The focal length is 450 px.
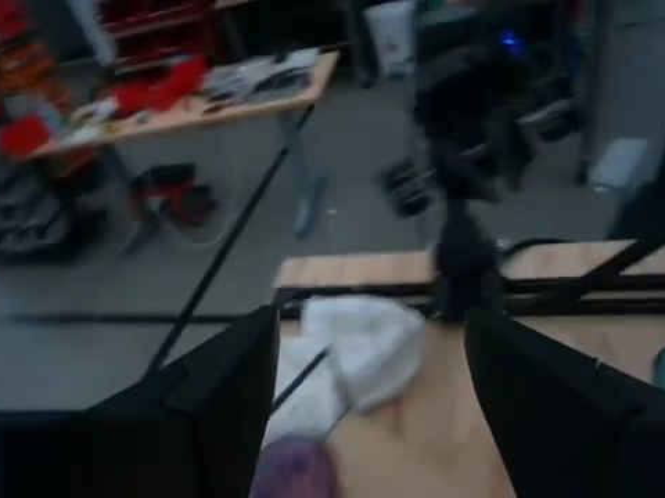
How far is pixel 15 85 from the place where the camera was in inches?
112.37

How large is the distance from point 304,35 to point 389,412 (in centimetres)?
476.6

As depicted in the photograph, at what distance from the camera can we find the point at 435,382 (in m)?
0.702

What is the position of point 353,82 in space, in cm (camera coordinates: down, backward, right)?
(-183.8, -494.3, 23.6)

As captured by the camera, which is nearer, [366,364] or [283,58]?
[366,364]

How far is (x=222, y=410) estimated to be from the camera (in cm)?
6.8

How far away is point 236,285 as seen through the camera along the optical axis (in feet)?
8.446

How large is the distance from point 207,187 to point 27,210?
120.7 cm

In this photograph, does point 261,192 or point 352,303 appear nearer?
point 352,303

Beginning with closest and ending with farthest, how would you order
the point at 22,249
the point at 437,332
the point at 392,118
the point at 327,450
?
the point at 327,450 → the point at 437,332 → the point at 22,249 → the point at 392,118

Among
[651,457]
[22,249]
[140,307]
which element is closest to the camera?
[651,457]

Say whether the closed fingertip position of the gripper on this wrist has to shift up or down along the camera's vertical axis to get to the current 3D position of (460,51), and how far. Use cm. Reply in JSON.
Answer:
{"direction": "up", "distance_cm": 19.8}

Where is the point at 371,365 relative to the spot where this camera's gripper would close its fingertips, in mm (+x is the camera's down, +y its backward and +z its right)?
(156, -562, 47)

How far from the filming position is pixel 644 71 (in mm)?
3259

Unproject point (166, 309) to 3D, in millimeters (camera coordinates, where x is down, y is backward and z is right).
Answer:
(343, -2558, -943)

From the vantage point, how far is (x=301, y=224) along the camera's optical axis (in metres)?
2.827

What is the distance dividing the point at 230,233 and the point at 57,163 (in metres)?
1.505

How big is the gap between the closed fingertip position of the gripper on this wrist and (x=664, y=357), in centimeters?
52.9

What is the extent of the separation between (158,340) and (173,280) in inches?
20.29

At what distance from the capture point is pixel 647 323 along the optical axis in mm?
694

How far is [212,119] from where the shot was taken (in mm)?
2372

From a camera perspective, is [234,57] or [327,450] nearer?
[327,450]

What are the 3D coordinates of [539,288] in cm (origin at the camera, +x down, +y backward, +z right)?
(7.0, -78.2, 36.5)

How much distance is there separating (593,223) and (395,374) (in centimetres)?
206.4

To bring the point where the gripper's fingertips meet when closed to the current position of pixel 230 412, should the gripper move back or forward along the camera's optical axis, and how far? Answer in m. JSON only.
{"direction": "back", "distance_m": 0.037}

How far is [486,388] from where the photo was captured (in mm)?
94

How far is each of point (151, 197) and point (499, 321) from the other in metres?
3.422
